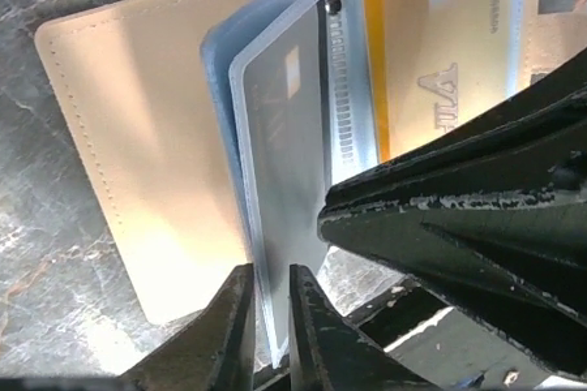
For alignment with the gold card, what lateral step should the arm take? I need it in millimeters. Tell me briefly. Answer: 54mm right, roughly.
